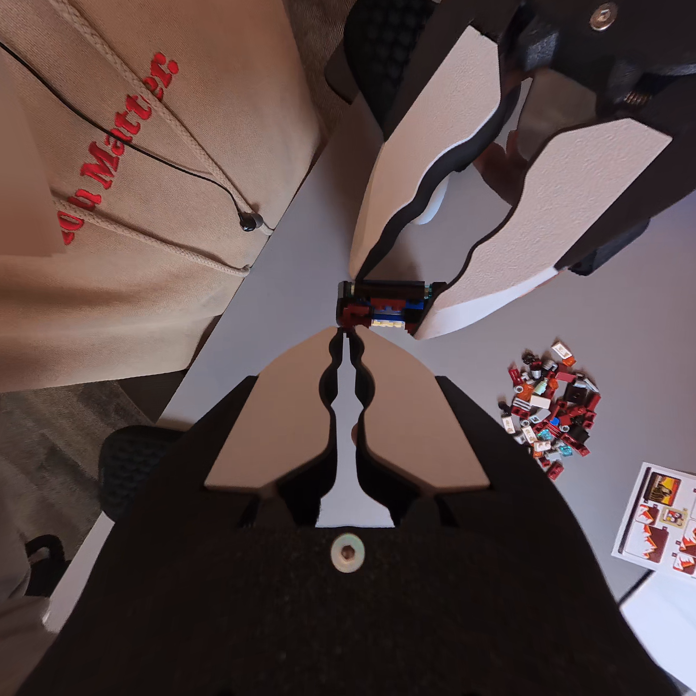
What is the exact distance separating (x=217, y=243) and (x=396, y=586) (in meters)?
0.296

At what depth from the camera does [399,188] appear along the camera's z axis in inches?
4.50

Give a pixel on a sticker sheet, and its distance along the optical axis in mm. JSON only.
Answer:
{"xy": [659, 523], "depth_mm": 277}

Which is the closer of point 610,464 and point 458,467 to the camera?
point 458,467

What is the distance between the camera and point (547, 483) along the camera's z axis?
0.064 m

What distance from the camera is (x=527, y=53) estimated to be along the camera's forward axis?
0.093m

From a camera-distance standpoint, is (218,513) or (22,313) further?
(22,313)

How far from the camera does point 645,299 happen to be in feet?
0.884

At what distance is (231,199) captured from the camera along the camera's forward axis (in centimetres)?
25.9

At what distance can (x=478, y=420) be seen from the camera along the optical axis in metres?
0.080

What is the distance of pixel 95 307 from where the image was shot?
0.229 metres

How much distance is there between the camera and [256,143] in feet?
0.814

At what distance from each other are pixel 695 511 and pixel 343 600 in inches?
16.10

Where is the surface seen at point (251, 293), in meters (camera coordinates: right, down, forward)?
(-0.111, -0.063, 0.336)

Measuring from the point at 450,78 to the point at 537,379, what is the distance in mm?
270

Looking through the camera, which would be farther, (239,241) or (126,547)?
(239,241)

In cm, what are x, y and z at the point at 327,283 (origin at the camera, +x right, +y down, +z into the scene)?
(-2.2, -7.1, 32.1)

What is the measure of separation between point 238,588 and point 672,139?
0.145 meters
